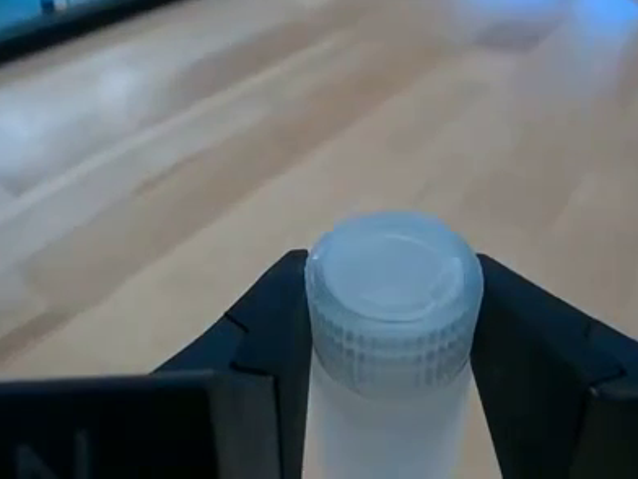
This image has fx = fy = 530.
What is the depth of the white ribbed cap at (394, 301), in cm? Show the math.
Actual size ≈ 3.4 cm
Endpoints: (394, 212), (394, 395)
Size in pixels = 395 - 212 = 183 px
Distance from the camera = focal length · actual size / size in pixels = 530 · 3.4 / 183 = 9.8 cm
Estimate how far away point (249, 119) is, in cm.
35.6
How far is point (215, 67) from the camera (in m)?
0.41
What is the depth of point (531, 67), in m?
0.44
